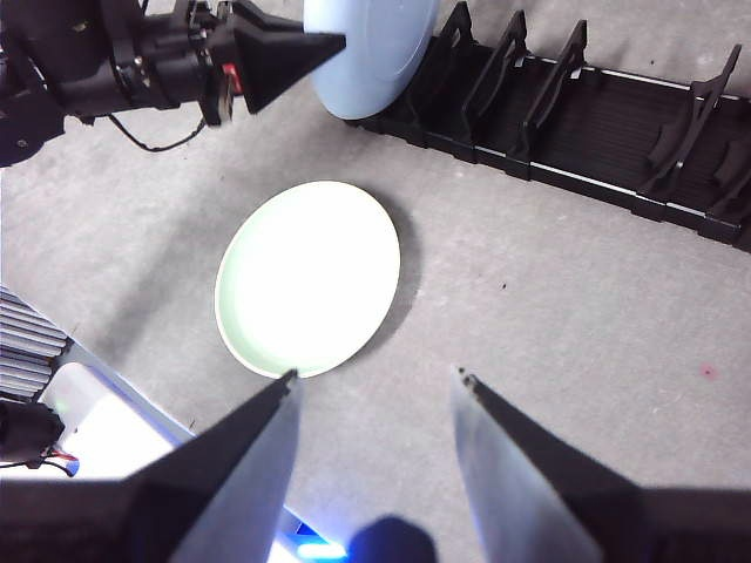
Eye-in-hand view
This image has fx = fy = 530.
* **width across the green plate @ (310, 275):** 20.0 cm.
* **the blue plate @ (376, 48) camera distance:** 40.7 cm.
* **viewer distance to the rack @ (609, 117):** 45.9 cm.
